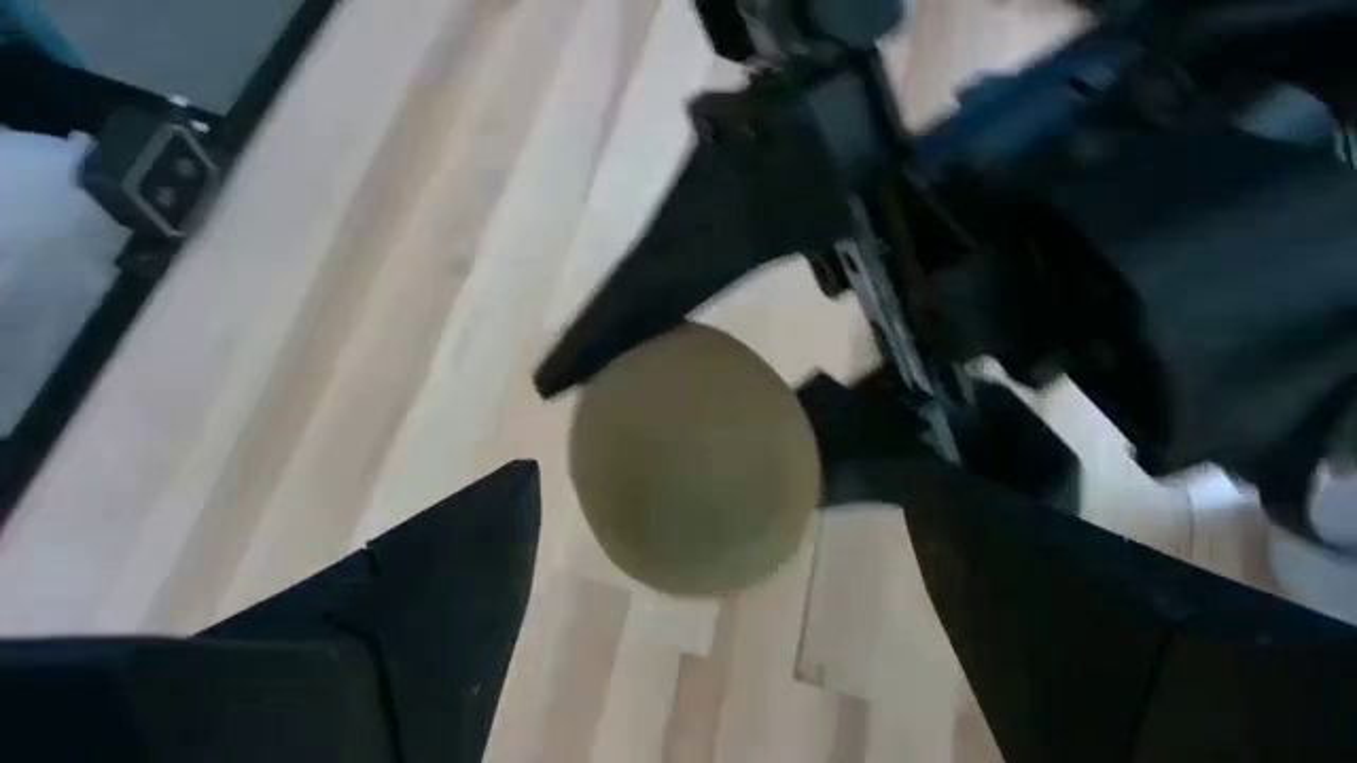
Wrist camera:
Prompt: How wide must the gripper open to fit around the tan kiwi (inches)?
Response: 1.8

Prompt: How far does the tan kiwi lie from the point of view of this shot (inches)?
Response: 5.0

